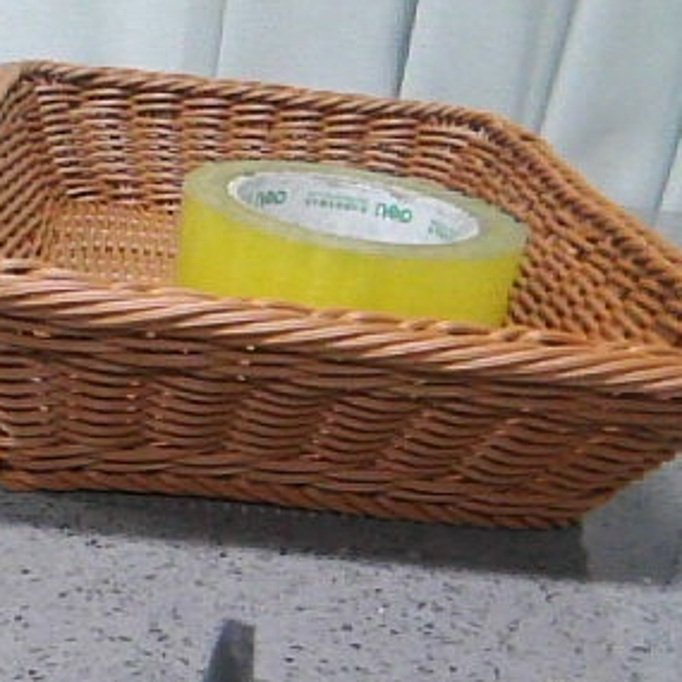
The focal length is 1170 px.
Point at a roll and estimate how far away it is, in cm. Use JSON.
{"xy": [446, 252], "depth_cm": 34.2}
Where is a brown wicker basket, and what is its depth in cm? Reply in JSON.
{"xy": [94, 384], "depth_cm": 28.1}
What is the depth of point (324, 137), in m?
0.562
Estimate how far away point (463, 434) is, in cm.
29.1
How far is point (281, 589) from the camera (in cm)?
28.7
